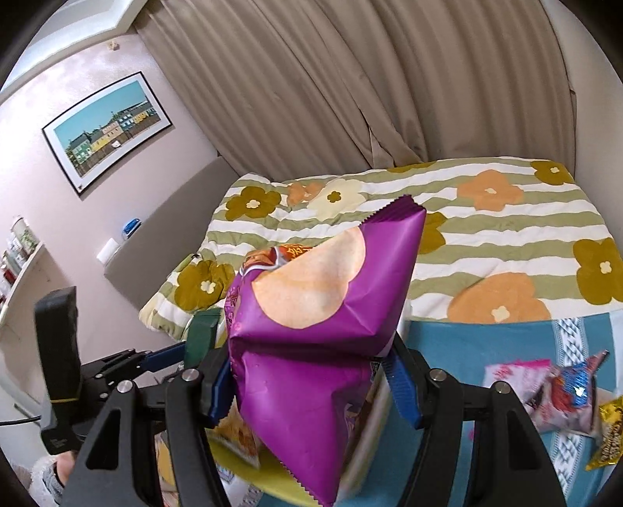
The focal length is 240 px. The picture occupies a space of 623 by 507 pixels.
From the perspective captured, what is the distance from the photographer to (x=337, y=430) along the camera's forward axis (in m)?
0.07

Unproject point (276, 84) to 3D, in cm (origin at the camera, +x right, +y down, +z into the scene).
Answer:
(-19.6, -98.1, 100.9)

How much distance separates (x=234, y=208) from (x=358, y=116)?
0.79 m

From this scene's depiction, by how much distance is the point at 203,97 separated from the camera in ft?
3.62

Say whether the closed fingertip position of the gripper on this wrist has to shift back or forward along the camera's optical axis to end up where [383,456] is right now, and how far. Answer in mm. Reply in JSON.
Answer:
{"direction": "forward", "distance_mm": 93}

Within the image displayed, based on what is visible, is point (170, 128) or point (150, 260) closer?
point (150, 260)

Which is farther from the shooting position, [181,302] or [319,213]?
[319,213]

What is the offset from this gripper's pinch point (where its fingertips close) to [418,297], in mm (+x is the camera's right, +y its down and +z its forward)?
(268, 42, 437)

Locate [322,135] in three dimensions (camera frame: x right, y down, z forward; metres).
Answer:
(0.052, -0.743, 1.211)

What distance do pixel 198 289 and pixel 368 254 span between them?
948mm

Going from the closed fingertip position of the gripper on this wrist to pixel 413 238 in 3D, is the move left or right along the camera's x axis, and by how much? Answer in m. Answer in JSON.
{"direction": "right", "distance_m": 0.035}

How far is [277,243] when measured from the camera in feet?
3.37

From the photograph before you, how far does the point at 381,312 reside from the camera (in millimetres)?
78

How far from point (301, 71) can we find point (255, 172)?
0.77 meters

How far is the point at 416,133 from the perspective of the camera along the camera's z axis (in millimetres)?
976

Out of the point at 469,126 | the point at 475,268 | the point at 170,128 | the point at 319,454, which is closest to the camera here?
the point at 319,454

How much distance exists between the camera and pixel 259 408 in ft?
0.24

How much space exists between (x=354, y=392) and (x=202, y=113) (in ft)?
5.49

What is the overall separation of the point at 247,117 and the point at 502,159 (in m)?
1.39

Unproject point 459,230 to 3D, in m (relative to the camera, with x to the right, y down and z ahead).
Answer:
(0.464, -0.115, 0.652)

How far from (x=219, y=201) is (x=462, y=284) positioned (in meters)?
1.31

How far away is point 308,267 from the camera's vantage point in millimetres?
88

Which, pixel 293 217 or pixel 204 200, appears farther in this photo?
pixel 204 200

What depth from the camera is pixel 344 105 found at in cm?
98.2

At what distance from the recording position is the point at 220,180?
1.37 m

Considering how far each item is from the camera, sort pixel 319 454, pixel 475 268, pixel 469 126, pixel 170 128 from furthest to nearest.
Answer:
pixel 170 128
pixel 469 126
pixel 475 268
pixel 319 454

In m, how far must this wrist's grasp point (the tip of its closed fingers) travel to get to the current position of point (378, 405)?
0.12
